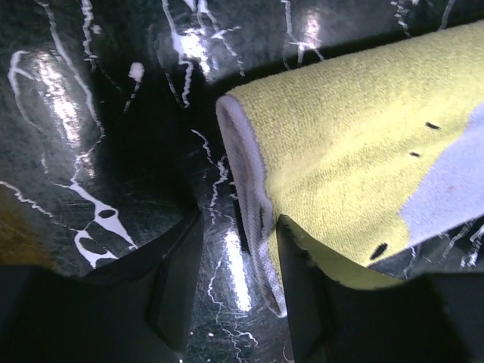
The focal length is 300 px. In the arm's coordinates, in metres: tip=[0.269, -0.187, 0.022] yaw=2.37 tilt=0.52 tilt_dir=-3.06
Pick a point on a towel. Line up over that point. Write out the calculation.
Towel: at (360, 145)
Spot straight below the gripper: (239, 222)
Error right in the picture ≈ 0.058 m
Error up in the picture ≈ 0.038 m
Picture right, in the arm's axes = (cos(yaw), sin(yaw)) = (cos(2.37), sin(2.37)) = (-0.717, 0.697)
Picture up, in the arm's axes = (-sin(yaw), cos(yaw)) = (-0.697, -0.717)
Move = error right × picture right + error up × picture up = 0.058 × (-0.717, 0.697) + 0.038 × (-0.697, -0.717) = (-0.068, 0.013) m
Goal = tip + move = (0.269, -0.187) + (-0.068, 0.013) = (0.201, -0.174) m
Distance to move = √((-0.068)² + 0.013²) = 0.069 m
Lined up already (within 0.02 m)? 0.069 ≥ 0.02, so no
